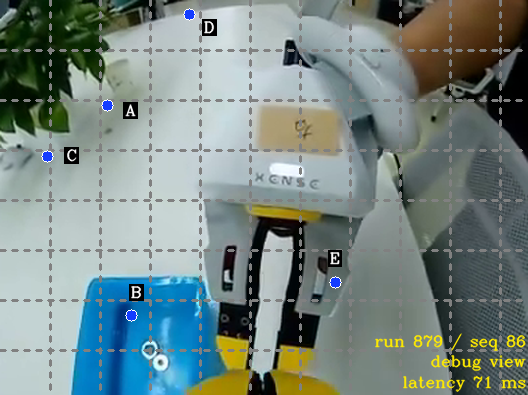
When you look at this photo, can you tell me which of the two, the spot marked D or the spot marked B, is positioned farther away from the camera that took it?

The spot marked D.

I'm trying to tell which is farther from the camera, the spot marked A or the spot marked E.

The more distant is the spot marked A.

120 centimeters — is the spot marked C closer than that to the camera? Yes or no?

yes

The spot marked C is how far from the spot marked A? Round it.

Best guess: 19 centimeters.

